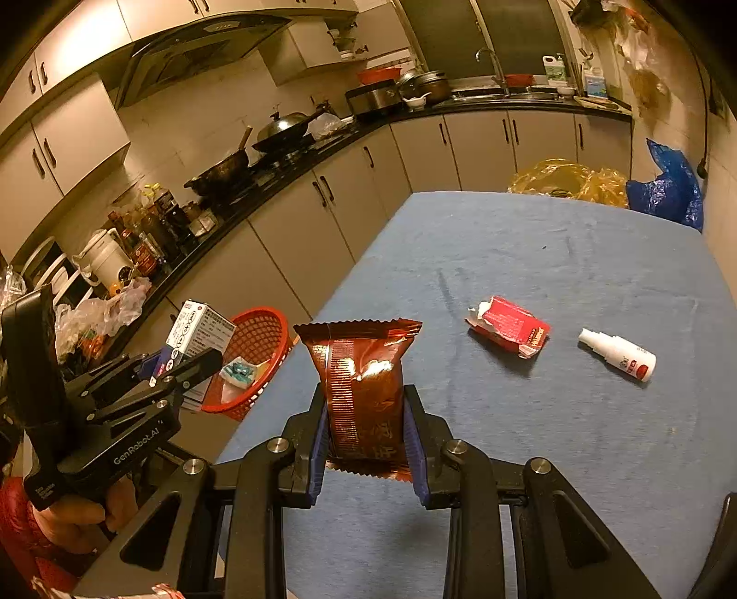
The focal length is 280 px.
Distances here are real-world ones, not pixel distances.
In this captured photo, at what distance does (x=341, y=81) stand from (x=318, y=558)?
259.4 centimetres

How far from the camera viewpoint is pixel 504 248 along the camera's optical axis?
384 millimetres

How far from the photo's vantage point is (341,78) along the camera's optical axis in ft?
5.471

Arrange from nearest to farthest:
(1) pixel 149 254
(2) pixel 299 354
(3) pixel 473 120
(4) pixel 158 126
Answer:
(2) pixel 299 354
(1) pixel 149 254
(4) pixel 158 126
(3) pixel 473 120

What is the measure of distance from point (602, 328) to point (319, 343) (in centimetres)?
32.3

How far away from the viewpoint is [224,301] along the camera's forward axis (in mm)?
893

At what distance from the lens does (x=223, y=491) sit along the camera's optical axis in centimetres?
6.2

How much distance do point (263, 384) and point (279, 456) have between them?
305mm

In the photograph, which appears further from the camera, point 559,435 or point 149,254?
point 149,254

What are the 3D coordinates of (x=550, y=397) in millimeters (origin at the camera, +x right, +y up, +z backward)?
(183, -78, -224)

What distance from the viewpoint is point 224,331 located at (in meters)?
0.192

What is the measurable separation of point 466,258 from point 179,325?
1.235 feet

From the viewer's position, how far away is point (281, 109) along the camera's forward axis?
1.385 meters

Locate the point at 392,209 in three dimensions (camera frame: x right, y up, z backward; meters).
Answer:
(0.183, 0.669, -1.650)

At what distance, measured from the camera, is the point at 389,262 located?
0.450 metres

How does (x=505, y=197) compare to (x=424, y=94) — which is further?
(x=424, y=94)

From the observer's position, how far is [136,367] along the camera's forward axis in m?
0.163

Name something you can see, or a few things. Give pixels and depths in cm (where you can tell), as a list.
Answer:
- box [198,332]: 17.5 cm
- brown snack wrapper [363,382]: 10.6 cm
- red mesh basket [258,341]
- blue table [575,257]: 32.2 cm
- small white spray bottle [617,355]
